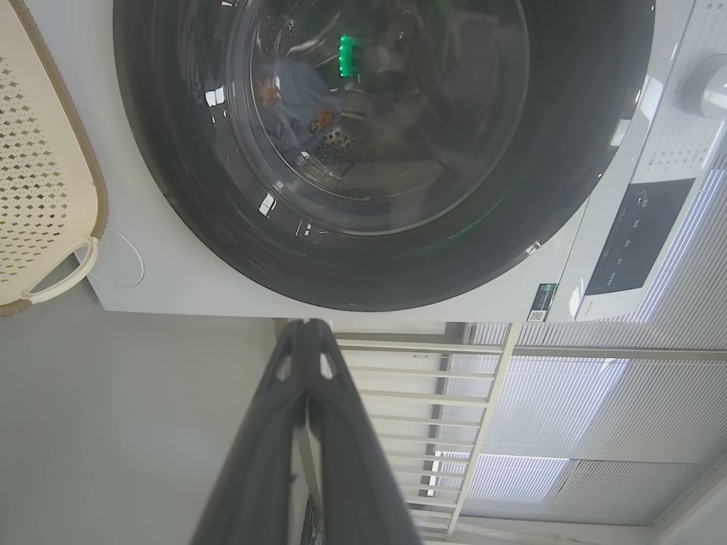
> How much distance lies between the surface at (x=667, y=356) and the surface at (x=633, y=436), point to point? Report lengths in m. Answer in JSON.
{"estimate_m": 0.488}
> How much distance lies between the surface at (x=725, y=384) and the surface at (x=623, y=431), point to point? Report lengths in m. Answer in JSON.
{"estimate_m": 0.424}
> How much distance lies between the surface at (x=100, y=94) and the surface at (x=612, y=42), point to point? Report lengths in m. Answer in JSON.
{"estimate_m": 0.477}
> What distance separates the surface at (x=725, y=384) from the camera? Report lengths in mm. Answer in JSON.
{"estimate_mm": 1560}
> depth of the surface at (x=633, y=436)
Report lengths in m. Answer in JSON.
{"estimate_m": 1.762}
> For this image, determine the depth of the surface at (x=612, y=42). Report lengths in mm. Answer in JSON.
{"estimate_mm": 306}
